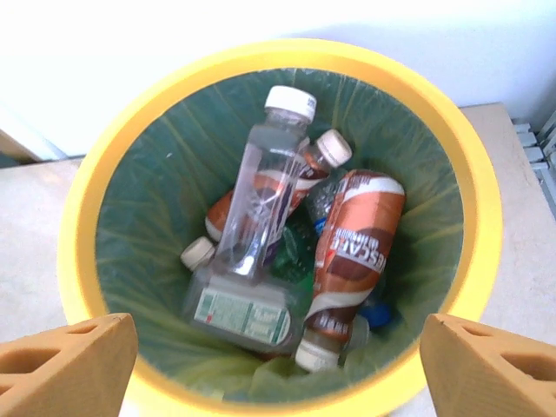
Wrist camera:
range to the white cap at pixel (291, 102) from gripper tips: 204 millimeters
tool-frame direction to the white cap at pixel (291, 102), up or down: up
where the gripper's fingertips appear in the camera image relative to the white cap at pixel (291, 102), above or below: below
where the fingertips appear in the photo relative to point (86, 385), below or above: above
